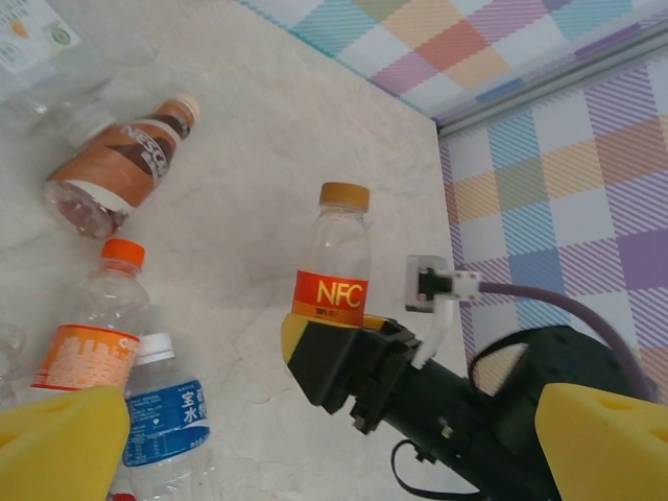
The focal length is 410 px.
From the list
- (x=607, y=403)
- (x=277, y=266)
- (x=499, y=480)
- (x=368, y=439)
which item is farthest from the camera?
(x=368, y=439)

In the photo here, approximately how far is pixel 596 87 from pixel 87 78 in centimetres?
77.4

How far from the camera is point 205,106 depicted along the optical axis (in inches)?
17.06

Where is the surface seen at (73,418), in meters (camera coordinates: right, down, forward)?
(-0.047, 0.031, 0.075)

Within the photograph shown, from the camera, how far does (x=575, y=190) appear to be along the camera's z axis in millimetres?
710

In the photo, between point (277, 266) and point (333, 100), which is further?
point (333, 100)

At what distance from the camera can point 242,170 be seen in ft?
1.489

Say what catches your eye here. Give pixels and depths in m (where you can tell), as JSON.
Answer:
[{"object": "upright NFC bottle", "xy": [336, 262], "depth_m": 0.299}, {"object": "clear bottle", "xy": [47, 63]}]

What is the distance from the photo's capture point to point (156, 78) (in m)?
0.398

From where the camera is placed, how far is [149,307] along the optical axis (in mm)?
353

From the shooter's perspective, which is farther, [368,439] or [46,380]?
[368,439]

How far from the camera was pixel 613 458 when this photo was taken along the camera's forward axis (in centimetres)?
7.0

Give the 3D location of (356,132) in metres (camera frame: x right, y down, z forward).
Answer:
(0.043, -0.183, 0.625)

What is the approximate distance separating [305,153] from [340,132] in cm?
9.3

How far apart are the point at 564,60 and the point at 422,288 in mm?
645

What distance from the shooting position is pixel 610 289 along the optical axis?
660 millimetres

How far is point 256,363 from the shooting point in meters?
0.420

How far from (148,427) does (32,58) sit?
0.265 m
